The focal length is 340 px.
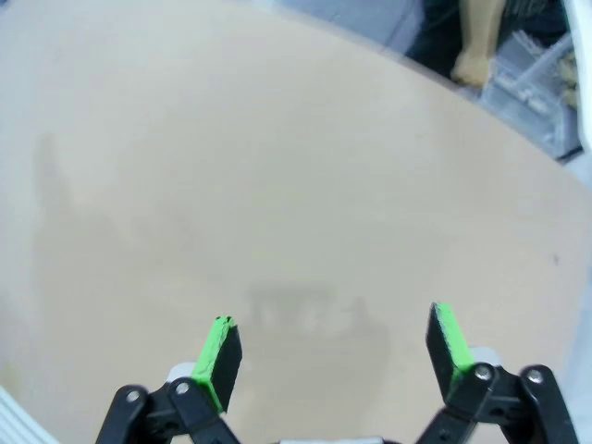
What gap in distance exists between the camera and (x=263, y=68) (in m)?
0.36

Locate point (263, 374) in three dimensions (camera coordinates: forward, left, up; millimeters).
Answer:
(294, 32, -138)

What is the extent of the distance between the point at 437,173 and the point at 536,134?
1692 mm

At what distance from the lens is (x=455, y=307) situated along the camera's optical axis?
12.87 inches

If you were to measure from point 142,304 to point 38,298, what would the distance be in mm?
133

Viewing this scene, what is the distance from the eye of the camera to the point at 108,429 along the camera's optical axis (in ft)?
0.21

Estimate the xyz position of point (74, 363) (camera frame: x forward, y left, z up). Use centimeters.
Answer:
(27.2, 23.2, -14.0)

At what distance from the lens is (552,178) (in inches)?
15.10

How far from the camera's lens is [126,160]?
1.052ft

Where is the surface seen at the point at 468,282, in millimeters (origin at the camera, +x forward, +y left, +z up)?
(334, -192, -60)

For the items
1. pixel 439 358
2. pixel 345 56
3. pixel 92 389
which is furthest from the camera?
pixel 345 56

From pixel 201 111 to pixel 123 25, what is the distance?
20.7 centimetres

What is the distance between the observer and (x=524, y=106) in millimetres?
1491

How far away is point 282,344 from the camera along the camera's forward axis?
0.991 feet

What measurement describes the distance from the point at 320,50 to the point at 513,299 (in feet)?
1.27

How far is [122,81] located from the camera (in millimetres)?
339

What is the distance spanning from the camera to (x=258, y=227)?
0.32m

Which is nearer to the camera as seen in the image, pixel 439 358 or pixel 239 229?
pixel 439 358

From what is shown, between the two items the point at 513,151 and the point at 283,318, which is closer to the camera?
the point at 283,318

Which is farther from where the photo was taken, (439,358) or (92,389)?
(92,389)

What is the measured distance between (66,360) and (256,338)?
8.27 inches

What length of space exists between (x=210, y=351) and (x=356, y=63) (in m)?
0.38

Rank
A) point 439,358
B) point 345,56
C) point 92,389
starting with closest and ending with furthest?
point 439,358 < point 92,389 < point 345,56
